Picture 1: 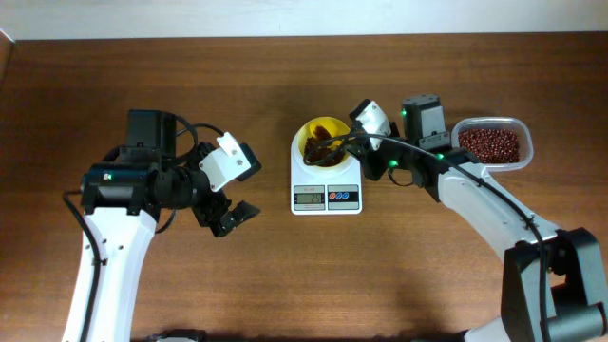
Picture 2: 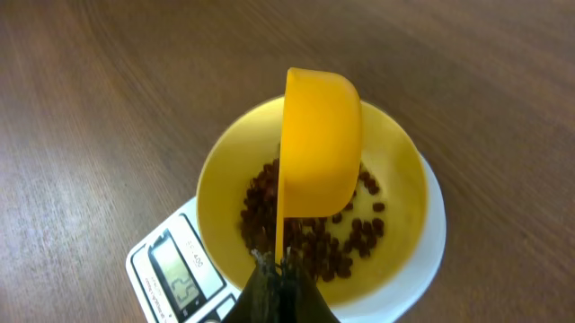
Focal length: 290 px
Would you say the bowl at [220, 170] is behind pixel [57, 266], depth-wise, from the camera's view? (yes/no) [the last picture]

No.

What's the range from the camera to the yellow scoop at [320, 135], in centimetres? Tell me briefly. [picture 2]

Maybe 11.0 centimeters.

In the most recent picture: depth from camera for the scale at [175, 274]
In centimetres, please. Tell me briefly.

About 20.9 centimeters from the camera.

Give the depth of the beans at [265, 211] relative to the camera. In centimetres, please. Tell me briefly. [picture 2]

Around 18.5 centimeters.

